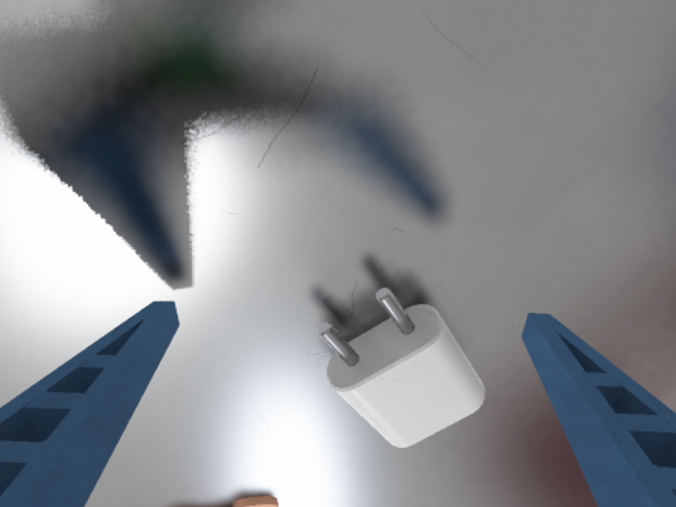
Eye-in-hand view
Operator: Work out whether the spot at (501, 336) or the plug near (404, 373) is the more distant one.
Robot: the spot at (501, 336)
Operator: Work out whether the spot at (174, 260) or the spot at (150, 76) is the more distant one.
Robot: the spot at (174, 260)
Operator: Work out whether the spot at (348, 377) or the spot at (357, 99) is the more distant one.
Robot: the spot at (348, 377)
Operator: Work out whether the spot at (580, 208) or the spot at (602, 80) is the more distant one.
Robot: the spot at (580, 208)
Operator: If you stretched a string from the plug near (404, 373) straight to the spot at (174, 260), how long would it be?
Robot: approximately 70 millimeters
Operator: how far apart the spot at (602, 80) and the spot at (150, 76)
Robot: approximately 102 millimeters
Operator: Not the pixel distance, the real one: how far is the spot at (348, 377) from the spot at (357, 99)?
Robot: approximately 76 millimeters
Operator: Give me the direct distance from the spot at (501, 336) to the spot at (580, 208).
Robot: approximately 50 millimeters
